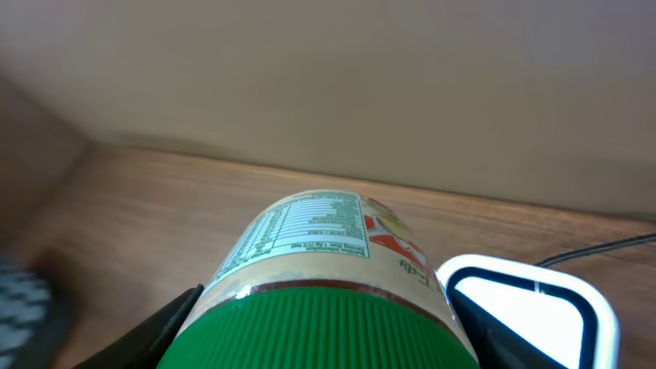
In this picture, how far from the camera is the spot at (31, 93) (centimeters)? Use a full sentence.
The spot at (31, 93) lies at roughly 58.5 centimeters from the camera.
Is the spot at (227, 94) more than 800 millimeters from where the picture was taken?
no
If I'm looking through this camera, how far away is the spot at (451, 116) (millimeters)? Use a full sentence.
The spot at (451, 116) is at a depth of 251 millimeters.
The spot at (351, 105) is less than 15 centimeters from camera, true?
no
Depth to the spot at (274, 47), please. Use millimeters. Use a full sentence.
From the lens, the spot at (274, 47) is about 268 millimeters away.
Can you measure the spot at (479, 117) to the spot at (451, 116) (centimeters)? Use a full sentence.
The spot at (479, 117) and the spot at (451, 116) are 1.9 centimeters apart.
